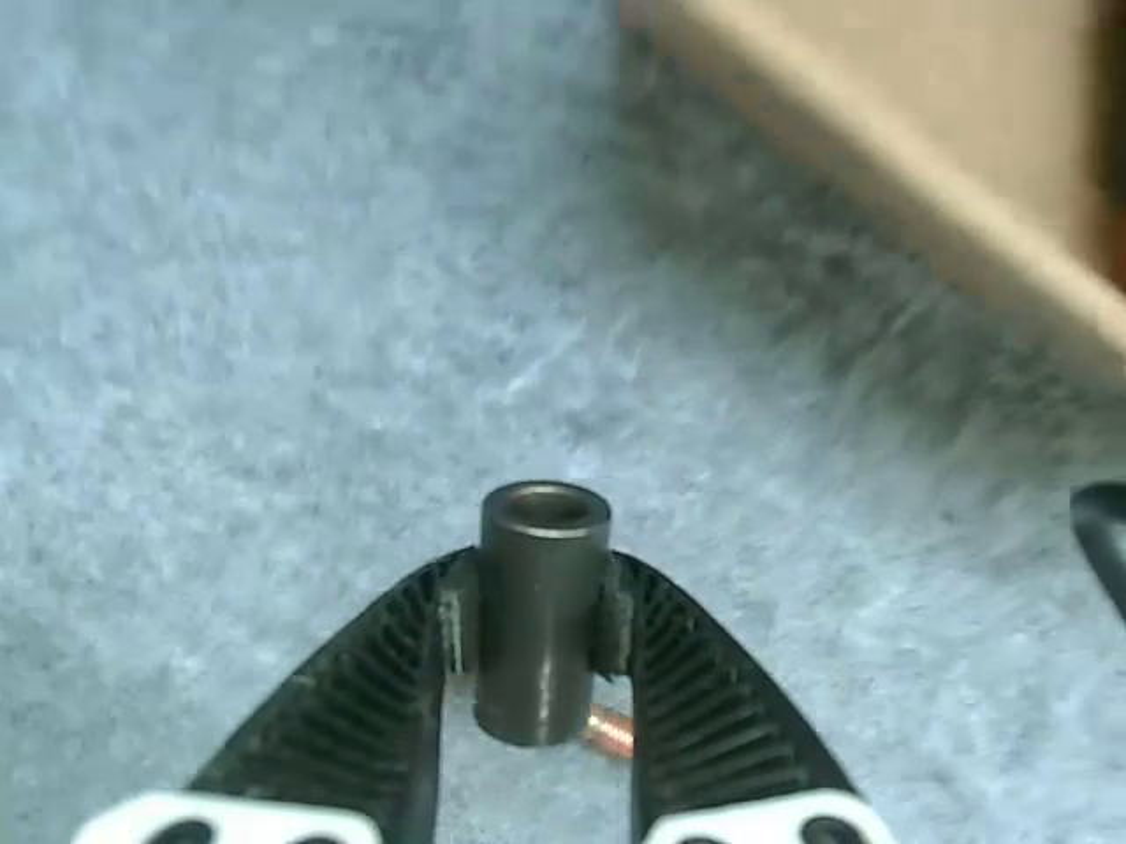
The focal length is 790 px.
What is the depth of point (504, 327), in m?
0.164
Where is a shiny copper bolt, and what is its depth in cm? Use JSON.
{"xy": [607, 734], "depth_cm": 18.9}
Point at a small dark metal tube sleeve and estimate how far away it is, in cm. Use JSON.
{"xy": [546, 528], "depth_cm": 10.9}
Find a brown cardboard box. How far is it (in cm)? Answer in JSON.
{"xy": [947, 109], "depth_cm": 14.5}
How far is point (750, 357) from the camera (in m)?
0.163
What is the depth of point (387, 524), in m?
0.180
